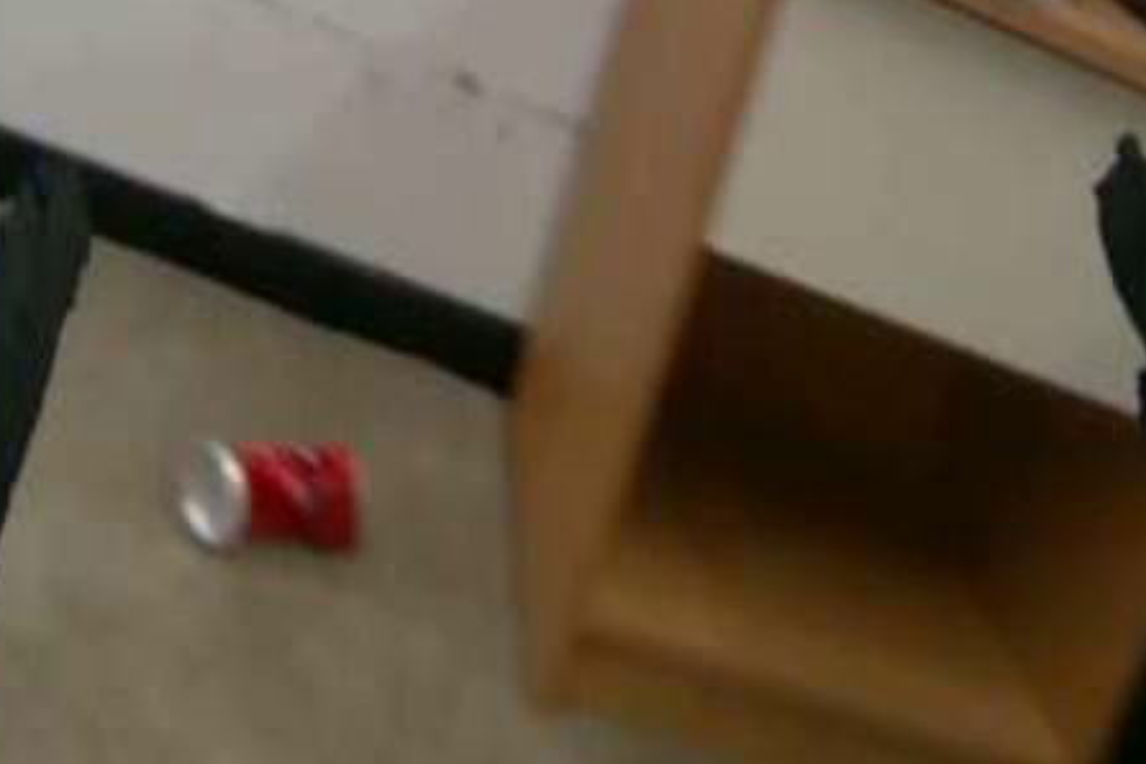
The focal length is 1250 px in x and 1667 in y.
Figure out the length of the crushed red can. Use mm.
~125 mm
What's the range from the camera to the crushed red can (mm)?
~841 mm
